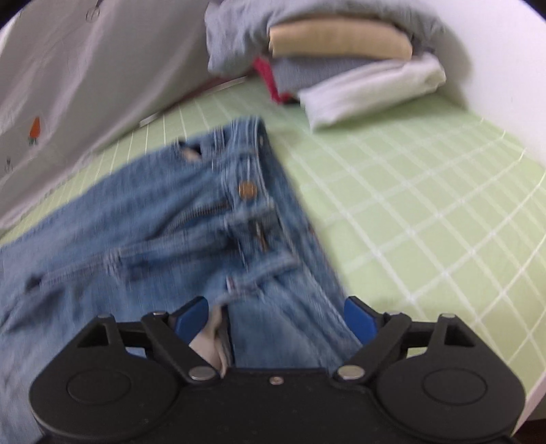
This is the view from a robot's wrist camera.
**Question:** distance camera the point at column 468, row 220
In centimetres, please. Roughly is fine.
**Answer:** 19 centimetres, roughly.

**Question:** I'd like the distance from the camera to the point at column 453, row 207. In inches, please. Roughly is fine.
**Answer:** That's 8 inches.

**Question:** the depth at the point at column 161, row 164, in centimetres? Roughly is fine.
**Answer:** Close to 27 centimetres.

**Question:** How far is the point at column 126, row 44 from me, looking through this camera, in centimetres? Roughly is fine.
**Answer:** Roughly 30 centimetres.

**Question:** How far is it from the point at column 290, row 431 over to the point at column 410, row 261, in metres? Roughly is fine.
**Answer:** Roughly 0.18 metres.

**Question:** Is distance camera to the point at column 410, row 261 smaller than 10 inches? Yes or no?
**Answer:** Yes.

